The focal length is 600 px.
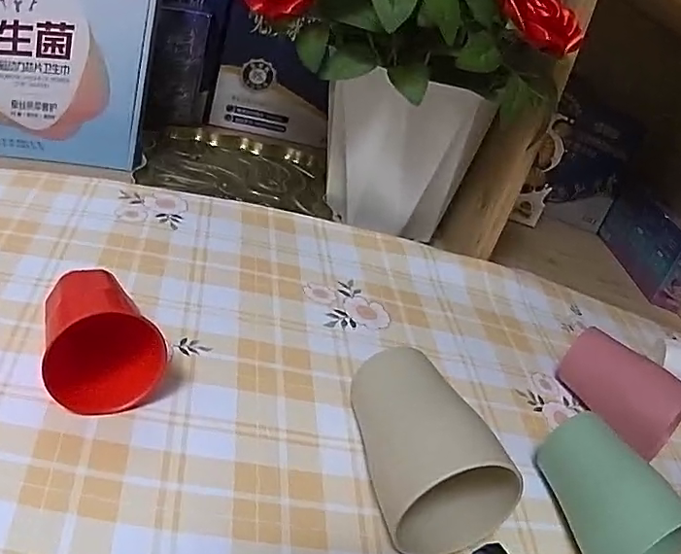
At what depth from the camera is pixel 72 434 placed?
28.1cm

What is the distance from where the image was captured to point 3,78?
0.520m

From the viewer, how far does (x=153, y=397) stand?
12.68 inches

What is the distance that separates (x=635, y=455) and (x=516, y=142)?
31.7 cm

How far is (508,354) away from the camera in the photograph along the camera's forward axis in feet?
1.603

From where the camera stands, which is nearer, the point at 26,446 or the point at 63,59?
the point at 26,446

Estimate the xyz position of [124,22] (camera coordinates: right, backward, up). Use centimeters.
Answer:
(-19.3, -51.7, 25.3)

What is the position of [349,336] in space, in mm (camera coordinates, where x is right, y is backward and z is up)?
(6, -432, -43)

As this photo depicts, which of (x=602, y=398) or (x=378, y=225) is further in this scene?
(x=378, y=225)

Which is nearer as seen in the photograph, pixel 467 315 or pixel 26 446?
pixel 26 446

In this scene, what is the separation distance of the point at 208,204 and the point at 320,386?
0.762 feet

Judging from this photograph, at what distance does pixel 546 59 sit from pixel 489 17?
83 mm

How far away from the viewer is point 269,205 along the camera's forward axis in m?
0.622

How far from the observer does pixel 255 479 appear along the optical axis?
0.976 feet

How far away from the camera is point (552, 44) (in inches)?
16.85

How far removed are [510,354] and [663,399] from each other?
0.453 feet

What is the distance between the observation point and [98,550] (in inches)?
9.14

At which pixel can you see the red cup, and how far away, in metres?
[101, 347], 0.322 metres
